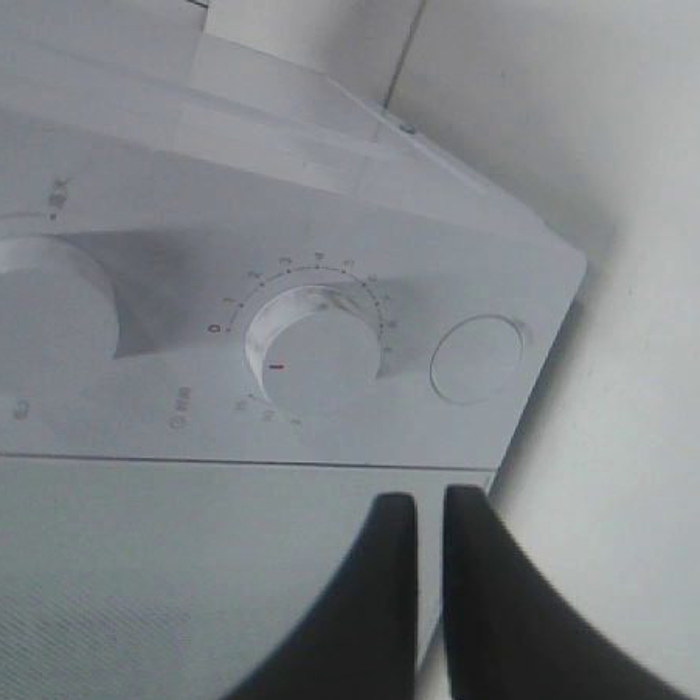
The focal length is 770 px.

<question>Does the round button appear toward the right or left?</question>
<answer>right</answer>
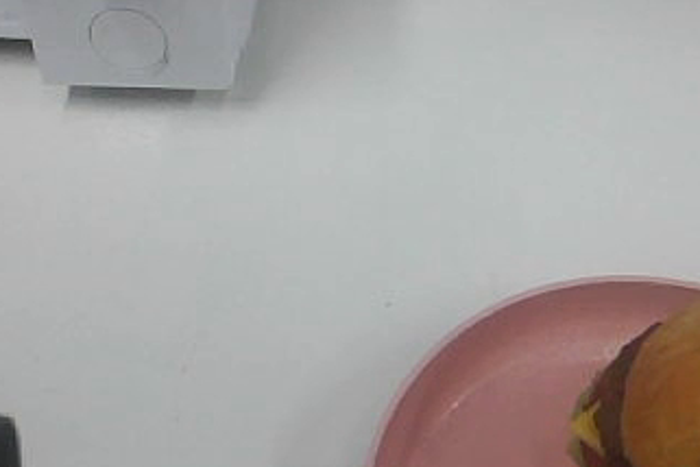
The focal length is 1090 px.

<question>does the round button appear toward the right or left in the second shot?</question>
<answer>left</answer>
